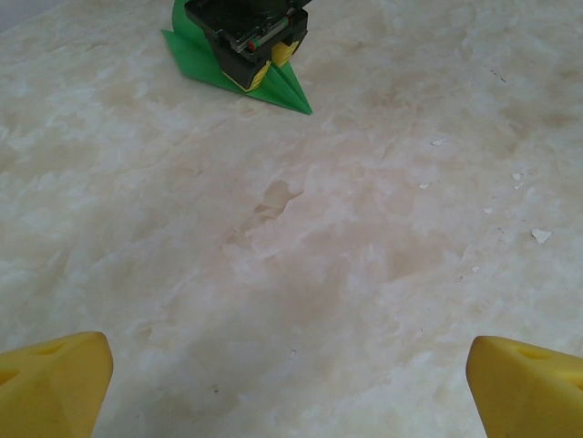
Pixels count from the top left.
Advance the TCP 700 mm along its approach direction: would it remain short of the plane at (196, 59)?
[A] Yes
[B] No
B
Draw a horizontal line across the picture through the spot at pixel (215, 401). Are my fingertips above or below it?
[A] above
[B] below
A
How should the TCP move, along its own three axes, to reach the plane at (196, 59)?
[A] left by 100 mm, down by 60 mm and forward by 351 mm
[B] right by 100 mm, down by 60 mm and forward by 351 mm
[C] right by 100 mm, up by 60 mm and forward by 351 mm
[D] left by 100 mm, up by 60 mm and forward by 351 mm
D
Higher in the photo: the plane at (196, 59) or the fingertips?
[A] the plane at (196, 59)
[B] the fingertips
A
